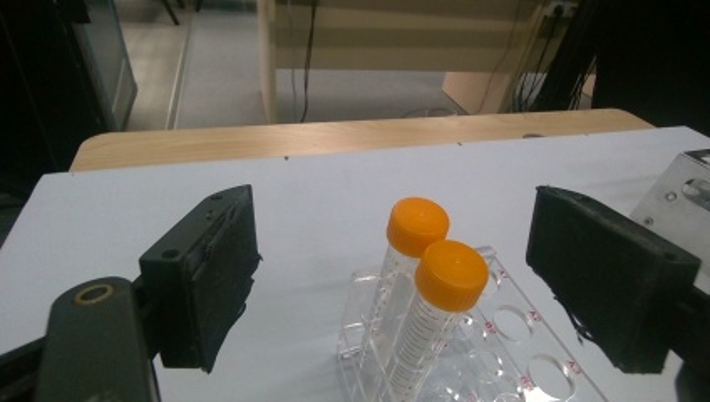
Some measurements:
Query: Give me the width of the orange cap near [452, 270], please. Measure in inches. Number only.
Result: 0.8
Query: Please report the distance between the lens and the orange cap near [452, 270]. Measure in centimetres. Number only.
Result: 10.8
